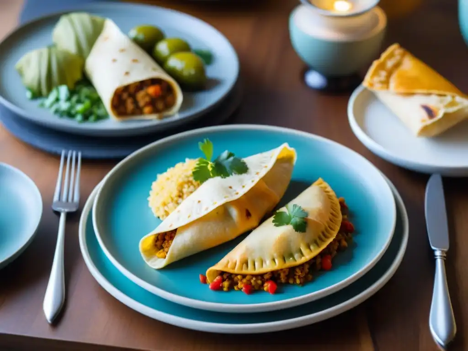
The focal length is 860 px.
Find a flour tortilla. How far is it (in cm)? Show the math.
Position in the image: (223, 208)
Opposite edges: (145, 261), (295, 158)
Size in pixels = sqrt((295 - 145)^2 + (261 - 158)^2) = 182 px
Real size ≈ 15.7 cm
Distance from the camera = focal length * real size / size in pixels = 860 * 15.7 / 182 = 74.2 cm
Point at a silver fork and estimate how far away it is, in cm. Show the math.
Position in the image: (62, 207)
Opposite edges: (50, 322), (73, 151)
Size in pixels = sqrt((73 - 50)^2 + (322 - 151)^2) = 173 px
Real size ≈ 15.1 cm
Distance from the camera = focal length * real size / size in pixels = 860 * 15.1 / 173 = 75.1 cm
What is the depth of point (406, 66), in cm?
90.6
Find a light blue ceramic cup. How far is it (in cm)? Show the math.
Position in the image: (337, 40)
Opposite edges: (291, 39), (382, 41)
Size in pixels = sqrt((382 - 291)^2 + (41 - 39)^2) = 91 px
Real size ≈ 9.8 cm
Distance from the camera = focal length * real size / size in pixels = 860 * 9.8 / 91 = 92.6 cm
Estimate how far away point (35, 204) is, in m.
0.76
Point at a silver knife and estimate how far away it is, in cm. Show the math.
Position in the image: (441, 248)
Opposite edges: (433, 174), (444, 347)
Size in pixels = sqrt((444 - 433)^2 + (347 - 174)^2) = 173 px
Real size ≈ 14.5 cm
Distance from the camera = focal length * real size / size in pixels = 860 * 14.5 / 173 = 72.1 cm
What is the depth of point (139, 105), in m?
0.90
